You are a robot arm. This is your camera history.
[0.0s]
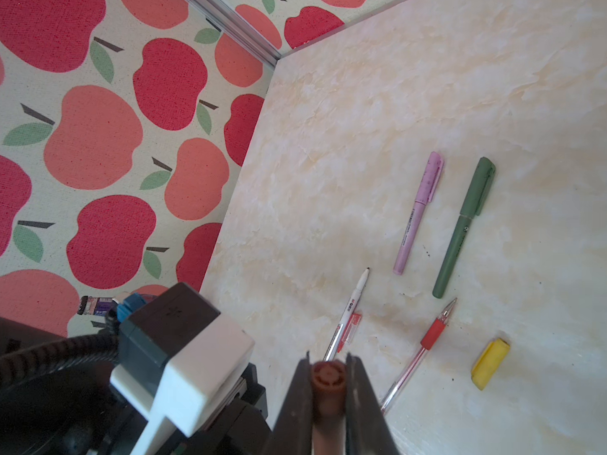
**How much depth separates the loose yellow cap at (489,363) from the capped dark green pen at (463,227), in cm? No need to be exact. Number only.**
4

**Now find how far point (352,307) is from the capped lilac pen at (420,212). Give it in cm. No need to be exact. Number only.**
14

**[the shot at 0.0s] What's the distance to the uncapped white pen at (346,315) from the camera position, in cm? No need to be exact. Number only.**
35

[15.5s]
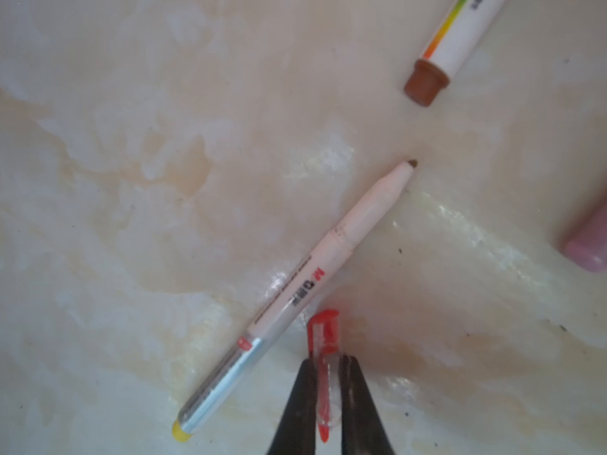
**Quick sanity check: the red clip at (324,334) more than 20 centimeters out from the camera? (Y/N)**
N.

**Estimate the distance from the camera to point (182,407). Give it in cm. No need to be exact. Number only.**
13

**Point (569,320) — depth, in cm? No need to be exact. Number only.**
8

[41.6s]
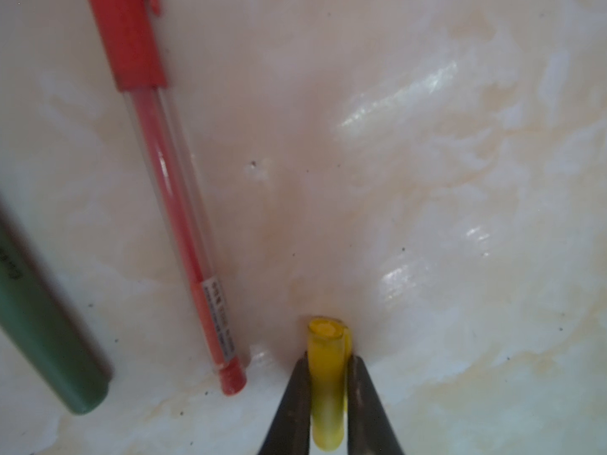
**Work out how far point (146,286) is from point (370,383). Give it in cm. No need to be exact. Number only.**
7

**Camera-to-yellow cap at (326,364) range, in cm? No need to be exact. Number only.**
9

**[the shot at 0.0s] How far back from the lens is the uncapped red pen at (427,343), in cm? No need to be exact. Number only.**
27

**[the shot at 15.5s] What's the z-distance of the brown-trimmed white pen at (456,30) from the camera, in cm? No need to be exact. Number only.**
6

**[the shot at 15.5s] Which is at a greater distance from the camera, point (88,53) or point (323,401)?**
point (88,53)

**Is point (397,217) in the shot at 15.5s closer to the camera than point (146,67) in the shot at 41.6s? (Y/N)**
N.

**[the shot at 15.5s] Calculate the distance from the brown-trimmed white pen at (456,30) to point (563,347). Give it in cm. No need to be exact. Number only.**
9

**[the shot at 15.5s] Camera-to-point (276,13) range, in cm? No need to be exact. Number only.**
8

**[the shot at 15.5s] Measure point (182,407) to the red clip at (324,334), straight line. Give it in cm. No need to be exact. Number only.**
7

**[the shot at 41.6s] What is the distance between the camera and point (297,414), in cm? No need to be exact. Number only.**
7

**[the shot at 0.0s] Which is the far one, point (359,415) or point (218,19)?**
point (218,19)

